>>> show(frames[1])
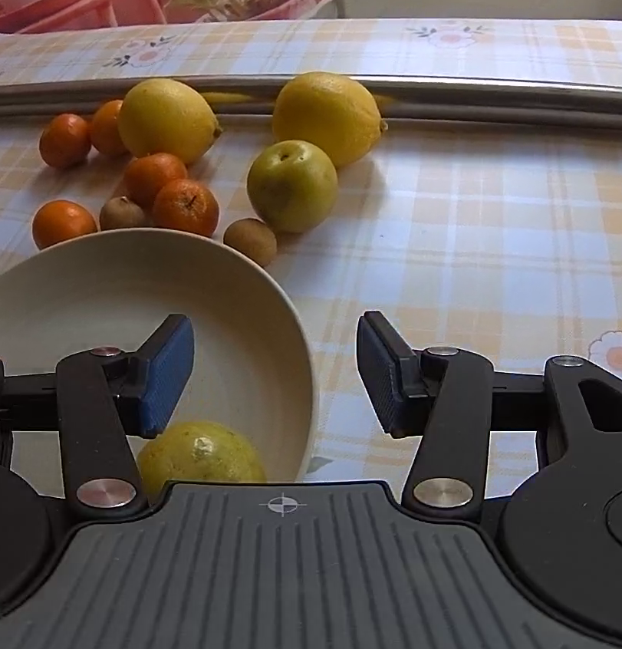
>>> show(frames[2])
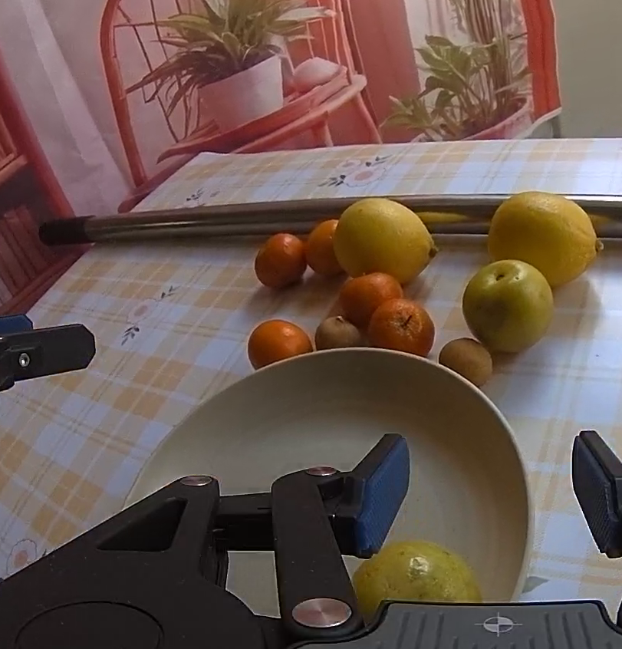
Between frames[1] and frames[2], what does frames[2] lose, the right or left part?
Right.
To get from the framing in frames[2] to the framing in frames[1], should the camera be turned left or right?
Right.
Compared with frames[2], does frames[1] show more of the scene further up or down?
Down.
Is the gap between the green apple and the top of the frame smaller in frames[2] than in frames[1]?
No.
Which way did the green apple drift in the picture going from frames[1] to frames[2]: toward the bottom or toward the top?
Toward the bottom.
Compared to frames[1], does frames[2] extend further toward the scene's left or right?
Left.
